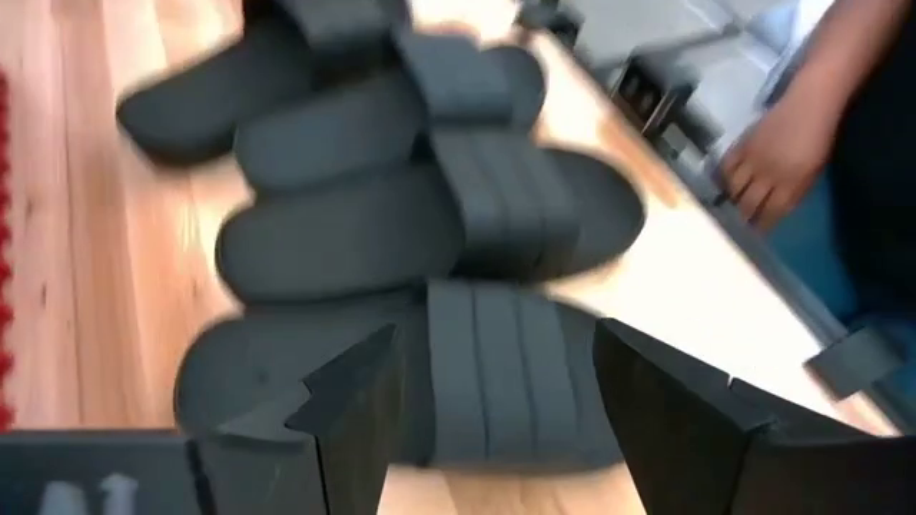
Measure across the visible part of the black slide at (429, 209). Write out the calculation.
Real size ~ 26.1 cm
Endpoints: (222, 228), (635, 192)
Apparent size = sqrt((635 - 222)**2 + (228 - 192)**2) = 415 px
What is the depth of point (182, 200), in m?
0.32
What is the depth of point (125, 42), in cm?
40.9
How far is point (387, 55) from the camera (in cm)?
36.5
